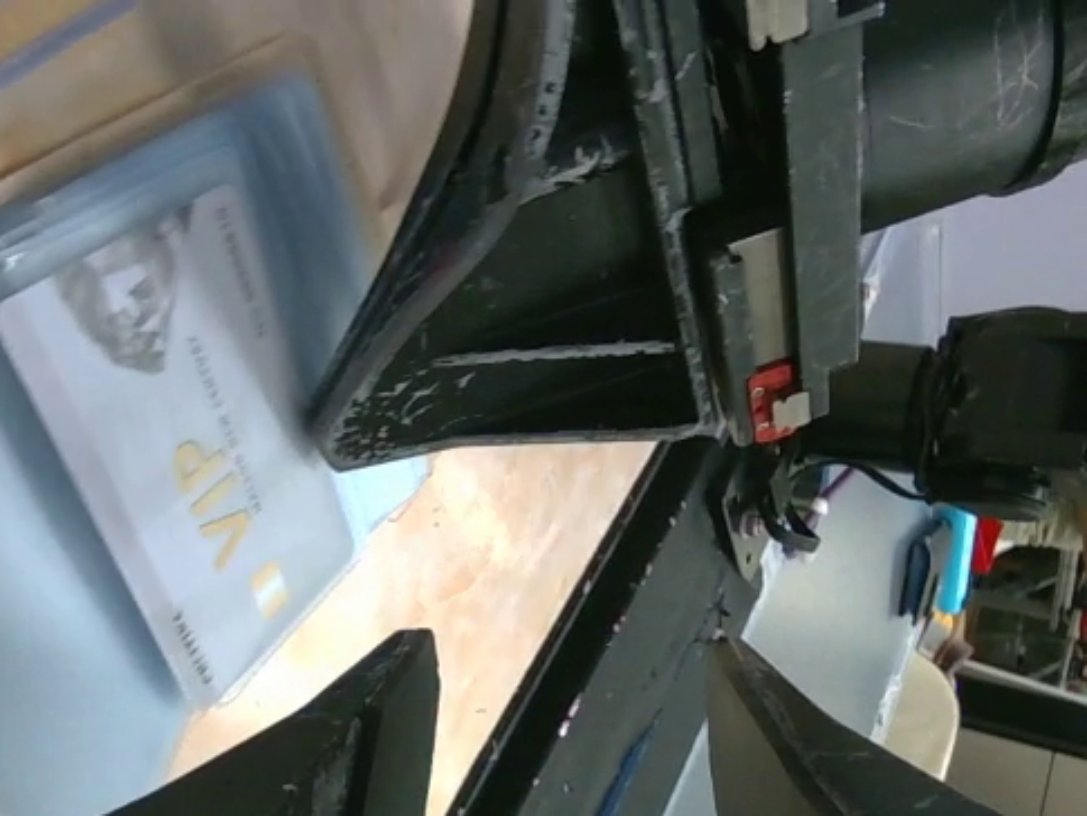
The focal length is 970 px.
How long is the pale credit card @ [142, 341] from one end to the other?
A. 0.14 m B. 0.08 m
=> B
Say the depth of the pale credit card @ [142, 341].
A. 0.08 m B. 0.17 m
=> B
